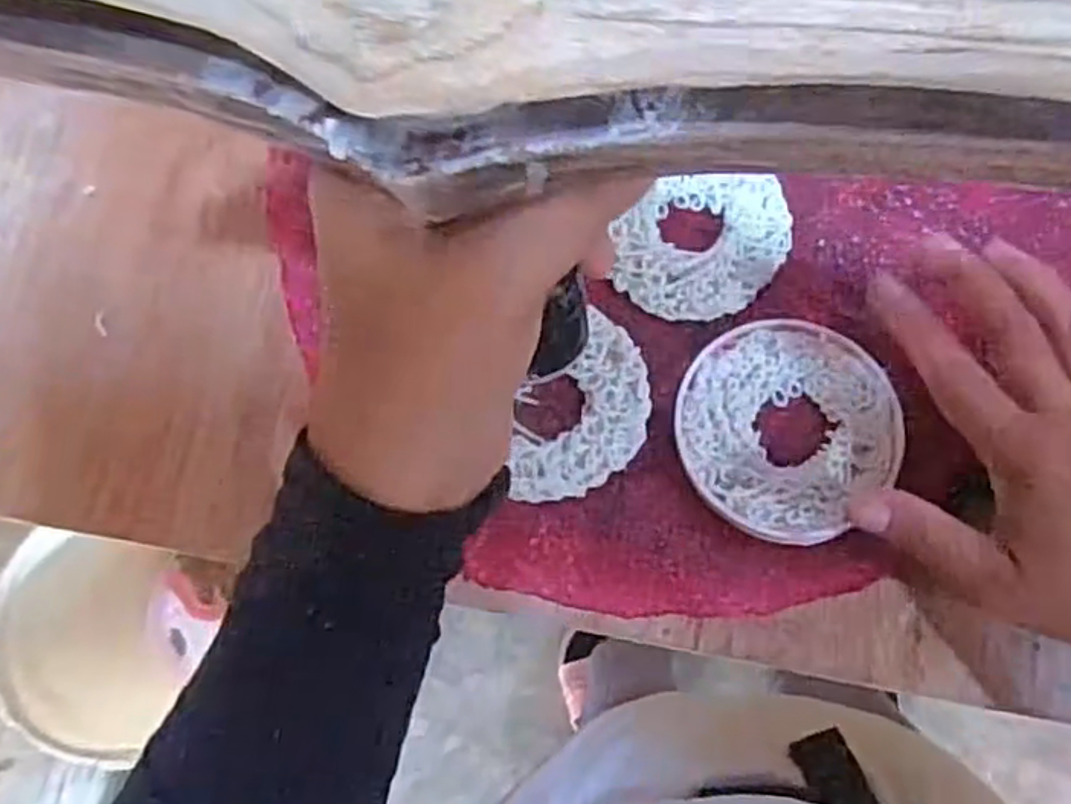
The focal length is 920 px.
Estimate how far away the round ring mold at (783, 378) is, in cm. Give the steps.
Opposite edges: (673, 433), (905, 433)
True size ≈ 9.1 cm
Size in pixels = 905 − 673 = 232 px
Depth = focal length × true size ÷ size in pixels = 920 × 9.1 ÷ 232 = 36.1 cm
